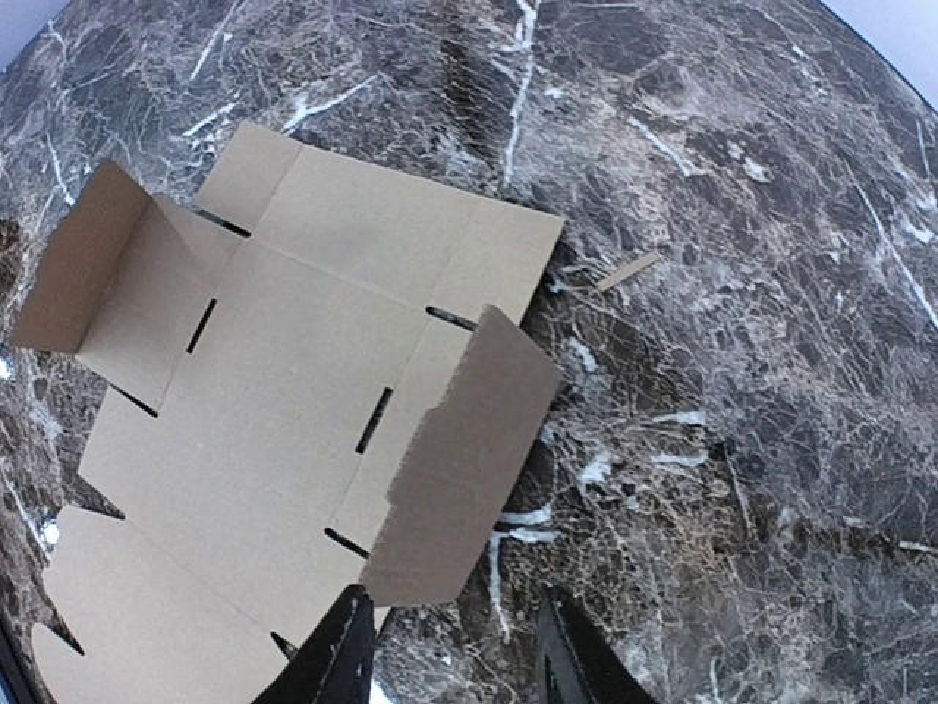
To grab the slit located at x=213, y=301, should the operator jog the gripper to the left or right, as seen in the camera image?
Left

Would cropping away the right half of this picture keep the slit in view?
Yes

